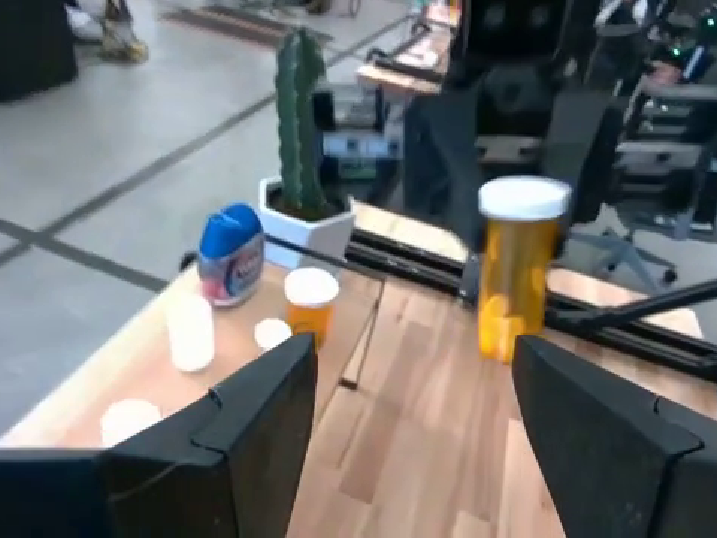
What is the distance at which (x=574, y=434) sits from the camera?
7.8cm

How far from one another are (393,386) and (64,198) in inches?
83.32

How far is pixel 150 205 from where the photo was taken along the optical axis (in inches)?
88.69

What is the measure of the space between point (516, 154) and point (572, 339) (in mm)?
611

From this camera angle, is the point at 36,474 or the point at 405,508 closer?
the point at 36,474

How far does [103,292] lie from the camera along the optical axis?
1788 mm

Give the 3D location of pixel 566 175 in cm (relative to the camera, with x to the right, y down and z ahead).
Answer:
(8.2, -3.7, 18.6)

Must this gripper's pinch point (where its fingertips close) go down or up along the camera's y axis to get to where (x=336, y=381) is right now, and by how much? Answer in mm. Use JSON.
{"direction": "down", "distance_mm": 80}

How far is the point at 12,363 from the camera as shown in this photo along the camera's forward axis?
1508 millimetres

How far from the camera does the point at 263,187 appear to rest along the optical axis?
69.2 cm

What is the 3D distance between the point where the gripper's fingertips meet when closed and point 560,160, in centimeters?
12.3

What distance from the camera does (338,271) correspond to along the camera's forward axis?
537 millimetres

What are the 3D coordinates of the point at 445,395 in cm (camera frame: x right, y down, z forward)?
(11.4, 16.4, 62.1)

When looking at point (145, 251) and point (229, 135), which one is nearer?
point (145, 251)

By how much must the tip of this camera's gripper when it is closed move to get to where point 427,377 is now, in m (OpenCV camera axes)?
(0.078, 0.125, 0.534)

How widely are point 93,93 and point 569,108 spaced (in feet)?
11.436

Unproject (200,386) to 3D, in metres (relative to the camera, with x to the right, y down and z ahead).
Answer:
(-0.130, 0.097, 0.406)

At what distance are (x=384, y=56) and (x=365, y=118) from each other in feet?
5.691

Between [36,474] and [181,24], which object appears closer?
[36,474]

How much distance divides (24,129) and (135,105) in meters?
0.636

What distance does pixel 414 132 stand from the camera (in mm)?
214

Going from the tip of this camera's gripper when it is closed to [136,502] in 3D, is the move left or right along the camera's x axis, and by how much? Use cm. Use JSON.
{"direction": "left", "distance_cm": 3.4}

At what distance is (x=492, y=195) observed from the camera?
0.513 feet

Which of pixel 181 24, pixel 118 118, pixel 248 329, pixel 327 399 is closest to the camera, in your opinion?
pixel 327 399

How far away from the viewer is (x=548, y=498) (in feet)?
1.731

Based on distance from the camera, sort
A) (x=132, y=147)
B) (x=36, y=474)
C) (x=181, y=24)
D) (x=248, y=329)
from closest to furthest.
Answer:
(x=36, y=474), (x=248, y=329), (x=132, y=147), (x=181, y=24)

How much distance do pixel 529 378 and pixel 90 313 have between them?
1877mm
